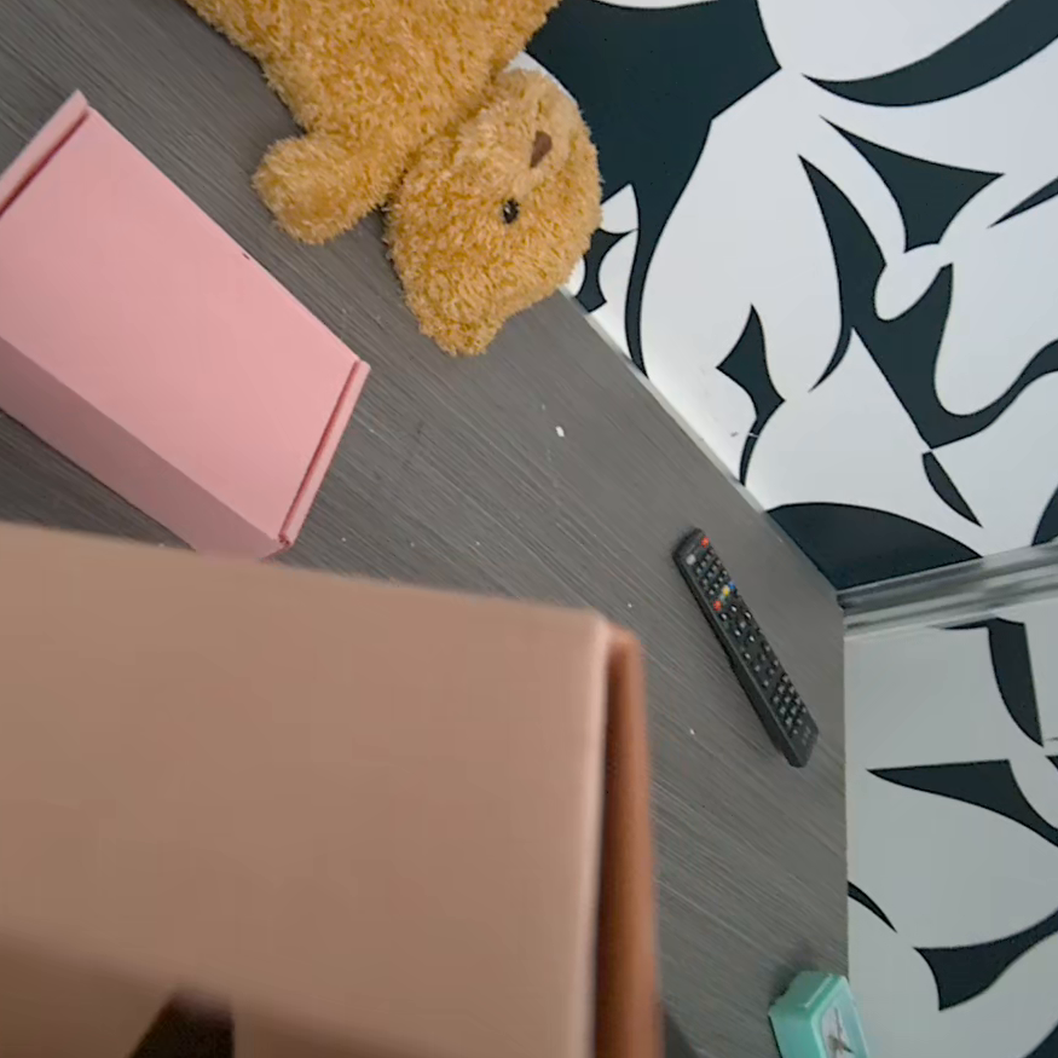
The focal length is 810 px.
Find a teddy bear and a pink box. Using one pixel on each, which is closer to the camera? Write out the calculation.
Teddy bear: pixel (382, 27), depth ≈ 40.6 cm
Pink box: pixel (92, 304), depth ≈ 29.9 cm
Compare the depths: 29.9 < 40.6
Closer: pink box
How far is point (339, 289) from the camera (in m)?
0.443
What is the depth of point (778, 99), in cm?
50.3
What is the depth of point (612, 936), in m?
0.073
